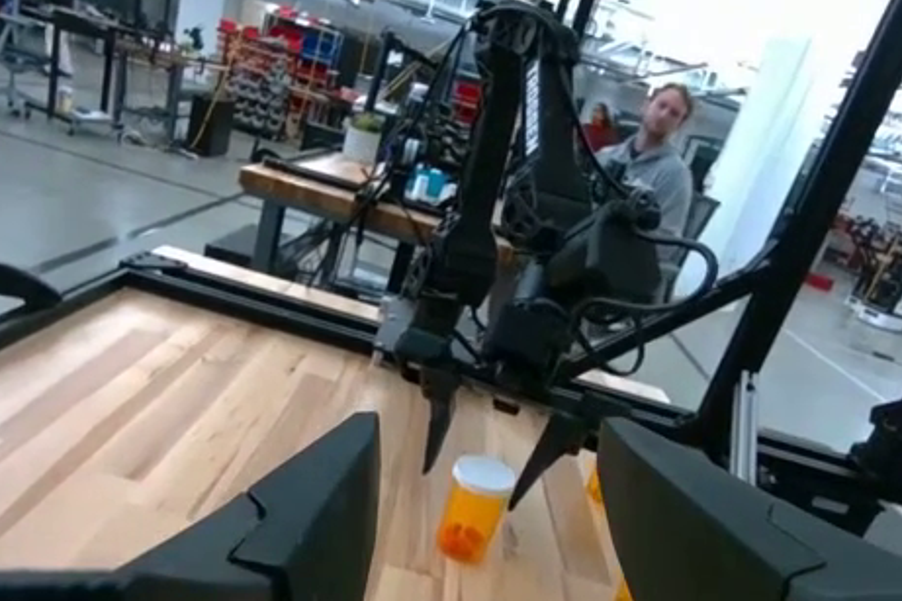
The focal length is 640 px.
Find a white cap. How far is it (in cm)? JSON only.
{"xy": [482, 472], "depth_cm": 46.1}
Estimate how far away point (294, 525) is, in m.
0.067
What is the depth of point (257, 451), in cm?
52.7
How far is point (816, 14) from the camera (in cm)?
413.7
